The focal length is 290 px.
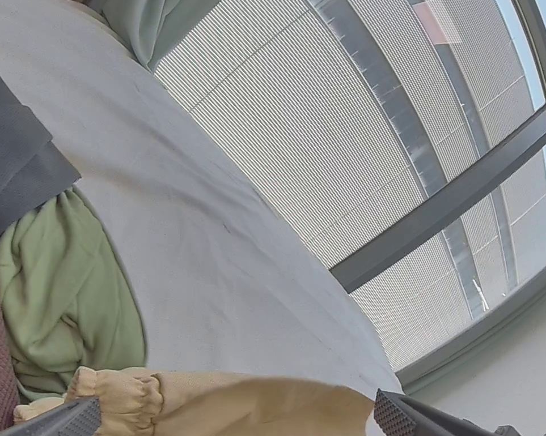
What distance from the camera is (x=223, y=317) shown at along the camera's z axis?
303 millimetres

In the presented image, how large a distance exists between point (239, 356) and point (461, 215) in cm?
153.5

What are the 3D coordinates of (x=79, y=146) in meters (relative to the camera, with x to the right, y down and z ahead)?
(-0.193, -0.077, 0.257)

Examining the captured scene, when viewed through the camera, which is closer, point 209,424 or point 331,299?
point 209,424

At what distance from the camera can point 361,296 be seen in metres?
1.520

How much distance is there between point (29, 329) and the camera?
3.94 inches

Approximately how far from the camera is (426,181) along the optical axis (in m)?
1.410

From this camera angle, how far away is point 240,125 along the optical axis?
1113 mm

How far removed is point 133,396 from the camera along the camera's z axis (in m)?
0.084

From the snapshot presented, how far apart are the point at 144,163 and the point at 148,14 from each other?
693 millimetres

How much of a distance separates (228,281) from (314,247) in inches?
44.08

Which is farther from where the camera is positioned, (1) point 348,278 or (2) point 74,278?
(1) point 348,278

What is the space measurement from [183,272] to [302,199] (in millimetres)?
1058

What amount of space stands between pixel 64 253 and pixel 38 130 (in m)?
0.095

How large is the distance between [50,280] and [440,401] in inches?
90.58

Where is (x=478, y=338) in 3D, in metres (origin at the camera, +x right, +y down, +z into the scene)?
(1.400, 0.754, 1.669)

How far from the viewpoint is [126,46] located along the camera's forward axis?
78.1cm

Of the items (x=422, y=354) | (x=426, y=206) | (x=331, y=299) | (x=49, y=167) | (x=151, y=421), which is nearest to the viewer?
(x=151, y=421)

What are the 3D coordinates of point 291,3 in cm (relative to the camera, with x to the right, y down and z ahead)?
(8.6, -77.0, 94.3)

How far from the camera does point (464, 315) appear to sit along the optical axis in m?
1.724

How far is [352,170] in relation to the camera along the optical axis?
4.265 feet

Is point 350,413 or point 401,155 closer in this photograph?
point 350,413

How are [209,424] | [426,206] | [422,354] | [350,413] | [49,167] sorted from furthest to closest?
[422,354], [426,206], [350,413], [49,167], [209,424]
